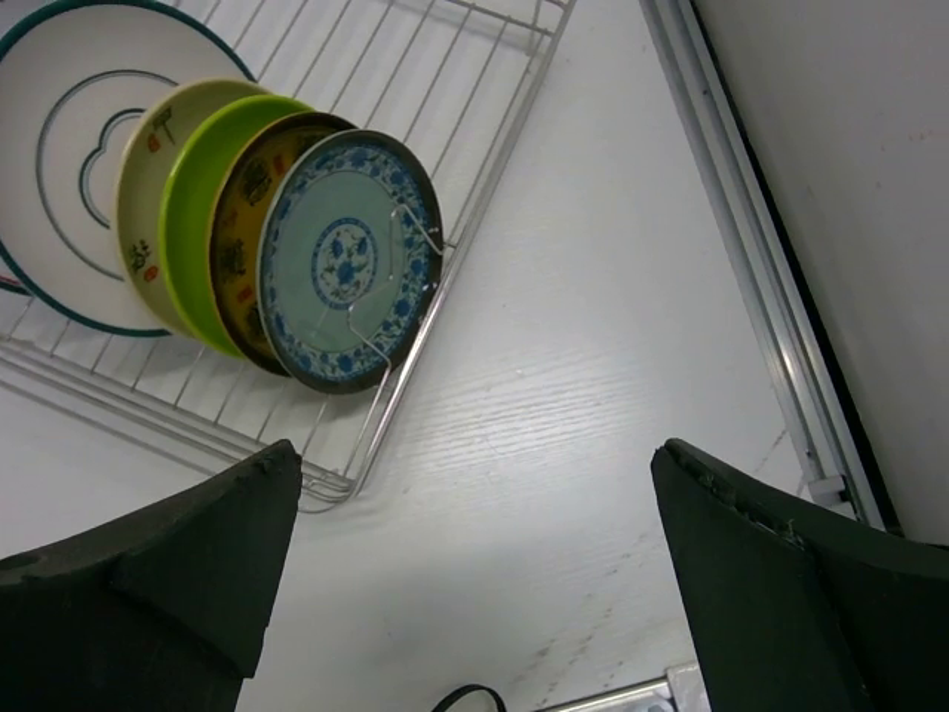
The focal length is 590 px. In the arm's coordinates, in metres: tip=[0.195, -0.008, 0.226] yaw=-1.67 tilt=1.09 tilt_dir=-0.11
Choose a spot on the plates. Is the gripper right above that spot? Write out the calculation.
Plates: at (349, 261)
Going straight down, the gripper lands at: (472, 485)
Gap right in the image ≈ -0.068 m
Gap up in the image ≈ 0.121 m
Image right, in the arm's axes = (cos(yaw), sin(yaw)) = (cos(-1.67), sin(-1.67)) = (-0.099, -0.995)
Image up, in the arm's axes = (-sin(yaw), cos(yaw)) = (0.995, -0.099)
Move = gap right · image right + gap up · image up = -0.068 · (-0.099, -0.995) + 0.121 · (0.995, -0.099) = (0.127, 0.056) m
Goal = tip + move = (0.195, -0.008) + (0.127, 0.056) = (0.322, 0.048) m
Distance to move = √(0.127² + 0.056²) = 0.139 m
Lined up (within 0.02 m)? 0.139 ≥ 0.02, so no
